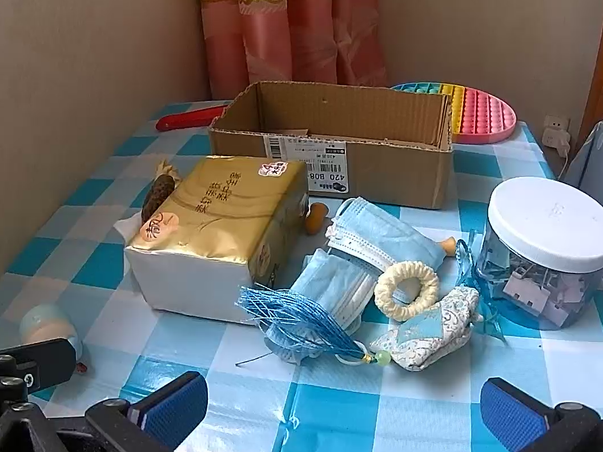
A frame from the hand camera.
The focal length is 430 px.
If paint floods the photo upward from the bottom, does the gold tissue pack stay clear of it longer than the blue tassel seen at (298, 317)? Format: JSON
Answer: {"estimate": "yes"}
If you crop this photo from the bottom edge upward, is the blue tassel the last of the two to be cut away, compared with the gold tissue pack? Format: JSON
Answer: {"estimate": "no"}
